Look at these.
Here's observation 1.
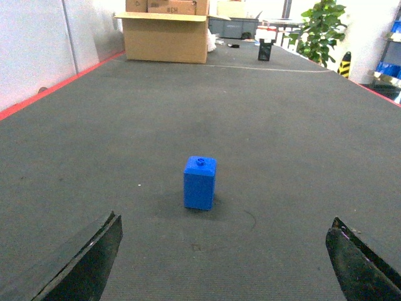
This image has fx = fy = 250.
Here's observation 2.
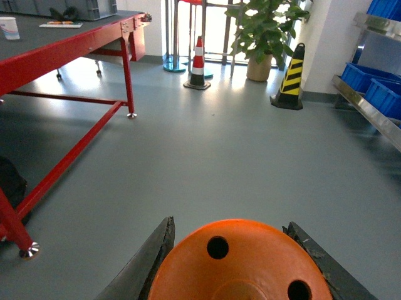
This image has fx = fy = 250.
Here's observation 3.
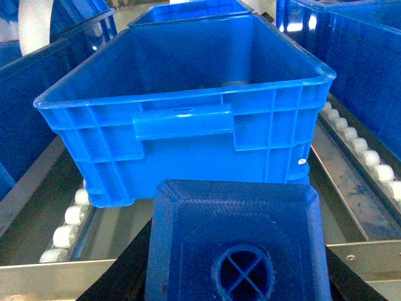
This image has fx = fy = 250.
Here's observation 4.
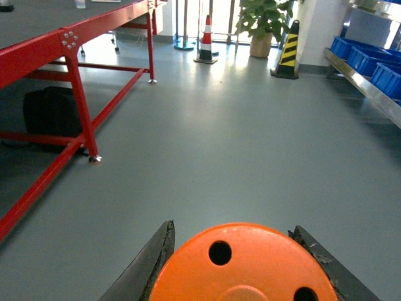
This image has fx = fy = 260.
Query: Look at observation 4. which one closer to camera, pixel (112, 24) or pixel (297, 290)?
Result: pixel (297, 290)
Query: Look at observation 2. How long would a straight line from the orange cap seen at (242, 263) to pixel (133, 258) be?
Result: 0.032m
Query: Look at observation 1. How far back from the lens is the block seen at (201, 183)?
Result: 0.376m
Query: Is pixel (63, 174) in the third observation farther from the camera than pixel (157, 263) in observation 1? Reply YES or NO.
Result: YES
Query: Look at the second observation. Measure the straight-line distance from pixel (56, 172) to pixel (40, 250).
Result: 0.431m
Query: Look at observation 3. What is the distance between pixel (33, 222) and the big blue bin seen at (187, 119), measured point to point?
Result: 0.290m
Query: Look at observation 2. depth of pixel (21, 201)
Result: 1.227m
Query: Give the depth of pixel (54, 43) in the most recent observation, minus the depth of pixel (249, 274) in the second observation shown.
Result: 1.132m
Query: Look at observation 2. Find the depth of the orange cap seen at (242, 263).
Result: 0.065m
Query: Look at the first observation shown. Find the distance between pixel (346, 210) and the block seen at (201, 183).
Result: 0.247m
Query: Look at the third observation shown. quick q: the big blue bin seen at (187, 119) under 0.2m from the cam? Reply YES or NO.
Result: NO
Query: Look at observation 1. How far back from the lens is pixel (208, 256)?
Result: 0.329m
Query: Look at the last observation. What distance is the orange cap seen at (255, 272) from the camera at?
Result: 0.063m
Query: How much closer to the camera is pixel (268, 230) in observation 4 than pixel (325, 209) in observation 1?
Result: 0.346m
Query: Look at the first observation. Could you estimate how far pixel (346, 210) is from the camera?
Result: 0.414m
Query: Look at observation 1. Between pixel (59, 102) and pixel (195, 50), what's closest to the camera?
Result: pixel (59, 102)
